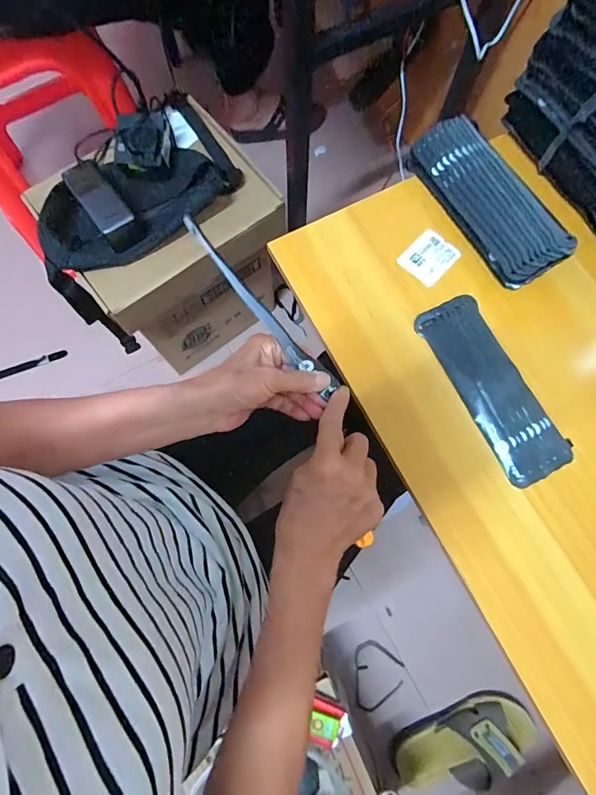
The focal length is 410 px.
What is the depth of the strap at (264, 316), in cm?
34.8
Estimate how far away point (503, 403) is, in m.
0.419
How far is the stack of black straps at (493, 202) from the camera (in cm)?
45.7
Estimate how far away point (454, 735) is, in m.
0.685
